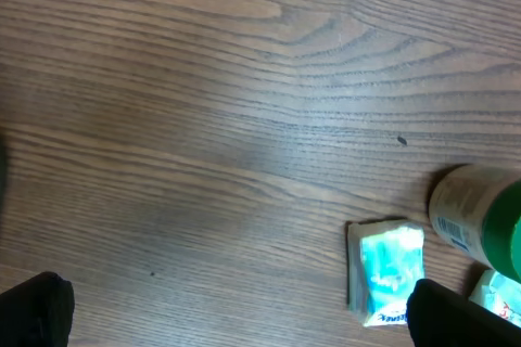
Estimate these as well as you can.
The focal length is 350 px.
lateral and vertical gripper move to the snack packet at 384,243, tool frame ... 10.5 centimetres to the right and 8.4 centimetres down.
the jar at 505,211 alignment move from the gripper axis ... 15.4 centimetres to the right and 3.8 centimetres down.
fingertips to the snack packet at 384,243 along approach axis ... 13.0 centimetres.
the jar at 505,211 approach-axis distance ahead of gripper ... 9.9 centimetres.
